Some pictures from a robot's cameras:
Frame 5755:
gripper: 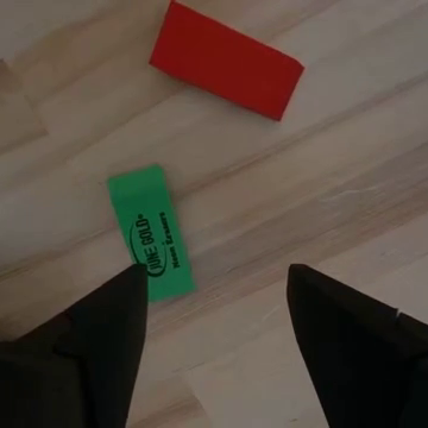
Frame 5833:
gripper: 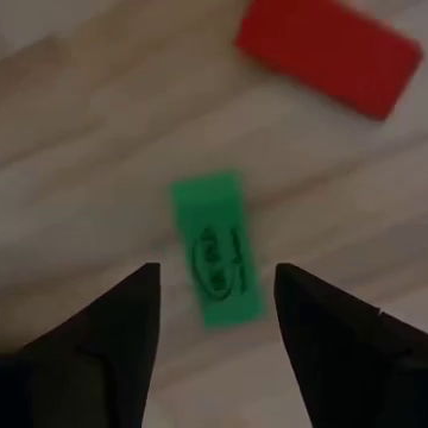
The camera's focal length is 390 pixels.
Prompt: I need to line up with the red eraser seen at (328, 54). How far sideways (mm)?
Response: 27 to the right

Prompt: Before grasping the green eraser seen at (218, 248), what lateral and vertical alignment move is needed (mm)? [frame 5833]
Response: 1 to the left, 5 up

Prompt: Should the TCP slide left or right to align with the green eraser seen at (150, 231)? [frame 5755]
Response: left

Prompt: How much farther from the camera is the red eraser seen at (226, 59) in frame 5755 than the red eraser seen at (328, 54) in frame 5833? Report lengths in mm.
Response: 23

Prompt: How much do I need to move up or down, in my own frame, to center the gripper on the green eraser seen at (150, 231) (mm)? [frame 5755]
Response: 3 up

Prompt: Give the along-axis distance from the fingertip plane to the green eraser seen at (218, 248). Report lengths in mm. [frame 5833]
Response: 14

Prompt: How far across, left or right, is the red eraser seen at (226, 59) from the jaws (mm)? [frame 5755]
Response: 2 to the right

